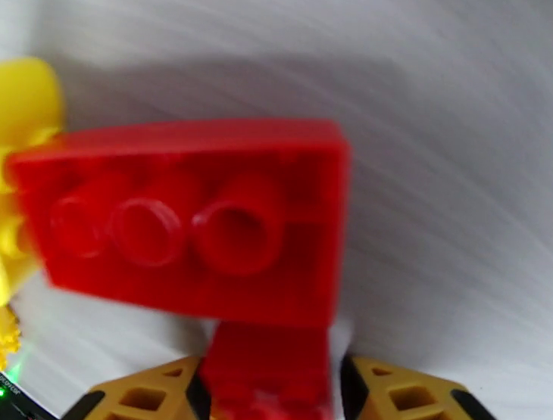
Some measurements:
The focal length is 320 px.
- the bigger red brick at (185, 223) observed depth: 49 millimetres.
- range to the spot at pixel (101, 199): 50 millimetres.
- the small red plastic lego at (269, 358) distance from viewpoint: 71 millimetres.
- camera range to the spot at pixel (157, 406): 70 millimetres.
- distance the bigger red brick at (185, 223) to the small red plastic lego at (269, 358): 42 millimetres.
- range to the spot at pixel (517, 180): 59 millimetres.
- the spot at pixel (197, 144) depth (from camera): 44 millimetres.
- estimated depth of the spot at pixel (392, 304): 77 millimetres.
